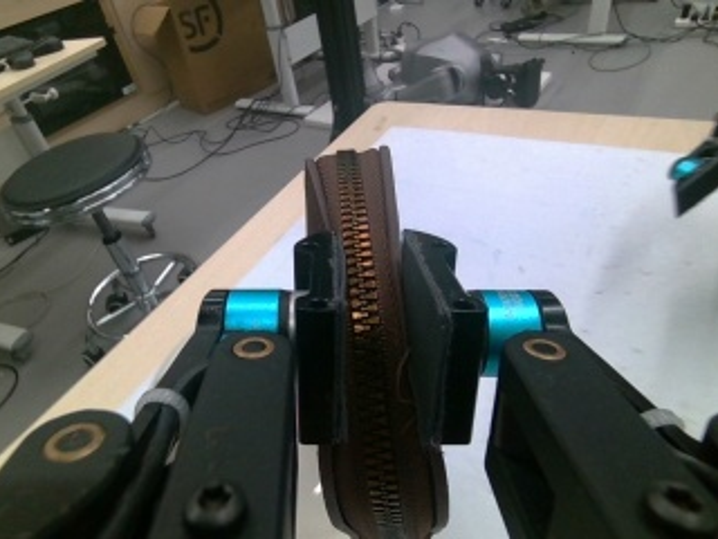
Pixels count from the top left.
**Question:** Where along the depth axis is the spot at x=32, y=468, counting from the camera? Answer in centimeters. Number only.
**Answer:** 5.2

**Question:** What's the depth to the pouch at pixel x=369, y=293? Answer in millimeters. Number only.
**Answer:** 99

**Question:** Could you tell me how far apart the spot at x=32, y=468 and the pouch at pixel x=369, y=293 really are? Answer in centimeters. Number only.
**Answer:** 6.3

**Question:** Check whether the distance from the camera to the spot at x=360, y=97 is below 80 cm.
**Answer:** nope

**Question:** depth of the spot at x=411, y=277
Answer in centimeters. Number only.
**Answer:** 9.7

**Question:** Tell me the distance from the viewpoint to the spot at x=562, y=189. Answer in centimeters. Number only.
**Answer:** 48.2

